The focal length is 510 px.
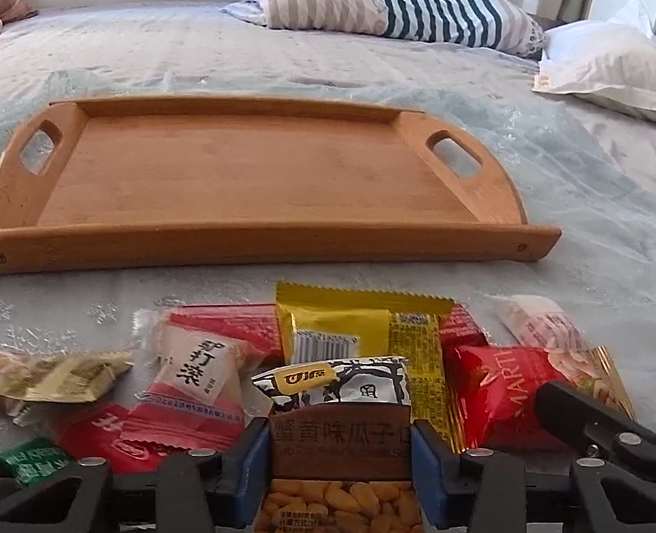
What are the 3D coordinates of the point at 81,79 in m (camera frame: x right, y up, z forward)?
(-0.266, 0.205, 0.475)

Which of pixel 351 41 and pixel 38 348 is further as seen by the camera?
pixel 351 41

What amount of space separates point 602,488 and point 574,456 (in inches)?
5.00

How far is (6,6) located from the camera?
44.23 inches

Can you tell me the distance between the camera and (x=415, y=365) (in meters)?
0.190

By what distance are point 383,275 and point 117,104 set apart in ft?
1.031

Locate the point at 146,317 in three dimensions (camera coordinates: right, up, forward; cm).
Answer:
(-8.5, -2.3, 22.7)

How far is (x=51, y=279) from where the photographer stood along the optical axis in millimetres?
242

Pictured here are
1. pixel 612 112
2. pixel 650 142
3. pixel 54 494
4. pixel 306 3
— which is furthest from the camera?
pixel 306 3

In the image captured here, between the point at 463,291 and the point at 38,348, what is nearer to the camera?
the point at 38,348

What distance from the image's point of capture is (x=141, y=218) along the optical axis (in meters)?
0.291

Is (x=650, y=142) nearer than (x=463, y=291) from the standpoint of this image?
No

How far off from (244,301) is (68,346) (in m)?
0.090

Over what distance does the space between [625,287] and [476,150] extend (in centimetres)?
16.3

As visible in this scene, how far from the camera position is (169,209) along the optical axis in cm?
30.4

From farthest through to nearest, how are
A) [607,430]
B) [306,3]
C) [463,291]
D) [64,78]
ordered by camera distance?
[306,3], [64,78], [463,291], [607,430]

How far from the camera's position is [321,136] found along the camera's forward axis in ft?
1.448

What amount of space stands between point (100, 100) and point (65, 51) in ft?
1.555

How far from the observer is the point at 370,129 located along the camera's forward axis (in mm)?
481

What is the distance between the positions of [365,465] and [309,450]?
0.056 feet

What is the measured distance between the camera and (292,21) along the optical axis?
1.114m

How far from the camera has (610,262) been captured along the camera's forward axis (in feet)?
1.114

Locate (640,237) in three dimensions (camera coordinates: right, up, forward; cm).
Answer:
(28.6, 3.2, 40.3)
